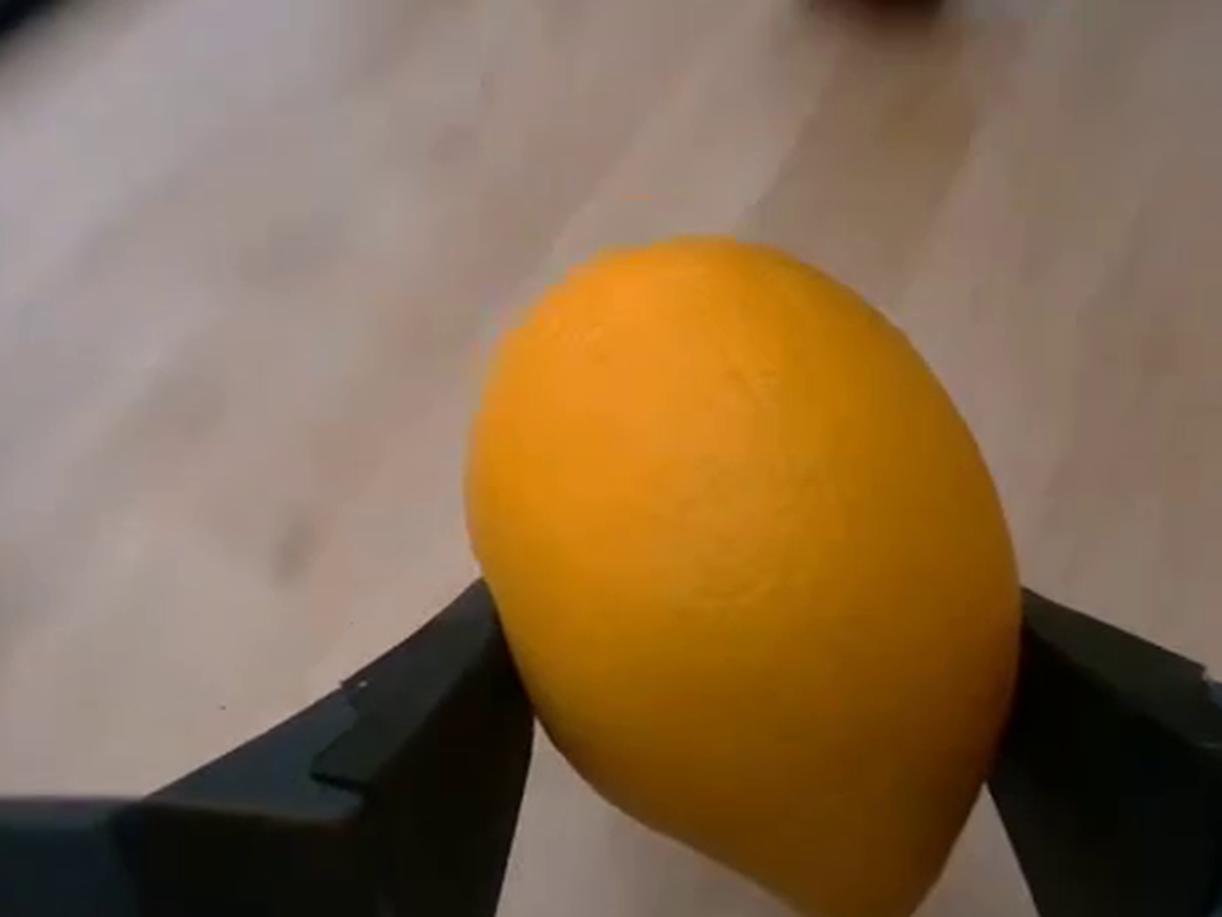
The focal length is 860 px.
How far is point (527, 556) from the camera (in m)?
0.080
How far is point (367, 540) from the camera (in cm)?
19.8
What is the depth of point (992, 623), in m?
0.077
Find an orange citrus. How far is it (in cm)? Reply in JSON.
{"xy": [737, 556], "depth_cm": 7.1}
